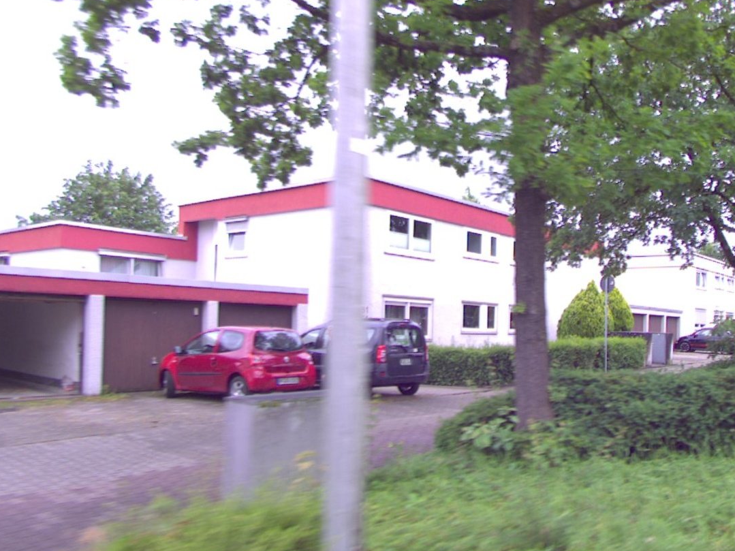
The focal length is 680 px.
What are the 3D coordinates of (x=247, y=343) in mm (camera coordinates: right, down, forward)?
(-2172, 1226, 12861)

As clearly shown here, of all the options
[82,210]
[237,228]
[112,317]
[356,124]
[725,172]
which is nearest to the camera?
[356,124]

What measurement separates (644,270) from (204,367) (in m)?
37.6

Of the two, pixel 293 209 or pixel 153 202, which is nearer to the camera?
pixel 293 209

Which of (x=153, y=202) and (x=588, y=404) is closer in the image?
(x=588, y=404)

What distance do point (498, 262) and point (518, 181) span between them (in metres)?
20.2

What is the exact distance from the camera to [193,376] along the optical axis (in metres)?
13.7

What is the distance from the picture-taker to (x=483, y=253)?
25.1 metres

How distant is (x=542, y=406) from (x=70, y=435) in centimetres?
667

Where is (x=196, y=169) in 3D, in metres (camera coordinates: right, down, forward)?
(-2.13, -1.28, 9.01)

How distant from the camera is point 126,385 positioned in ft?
50.5

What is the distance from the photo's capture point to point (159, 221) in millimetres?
52375

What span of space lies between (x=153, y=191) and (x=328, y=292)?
37696mm

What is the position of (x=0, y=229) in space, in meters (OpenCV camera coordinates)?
(-13.80, -1.61, 27.86)

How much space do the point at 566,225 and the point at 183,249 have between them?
16909 millimetres

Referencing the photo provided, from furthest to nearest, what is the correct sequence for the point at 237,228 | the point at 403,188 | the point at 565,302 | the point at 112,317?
1. the point at 565,302
2. the point at 237,228
3. the point at 403,188
4. the point at 112,317

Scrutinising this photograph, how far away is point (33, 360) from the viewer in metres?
16.9

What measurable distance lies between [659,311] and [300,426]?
31604 millimetres

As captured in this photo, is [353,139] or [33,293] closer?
[353,139]

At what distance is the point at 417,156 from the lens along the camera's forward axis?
5.93 metres

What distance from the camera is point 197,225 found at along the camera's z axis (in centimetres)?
2786

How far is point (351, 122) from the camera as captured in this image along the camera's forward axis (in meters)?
2.71

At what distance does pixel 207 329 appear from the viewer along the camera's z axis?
13.9m
